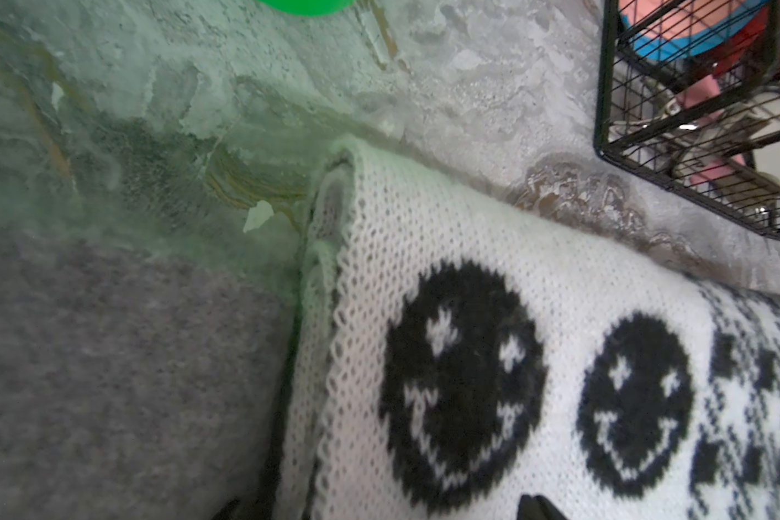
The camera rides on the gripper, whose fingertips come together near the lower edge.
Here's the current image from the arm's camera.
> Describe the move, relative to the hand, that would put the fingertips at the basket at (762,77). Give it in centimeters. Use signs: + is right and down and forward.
(13.6, -9.4, 9.1)
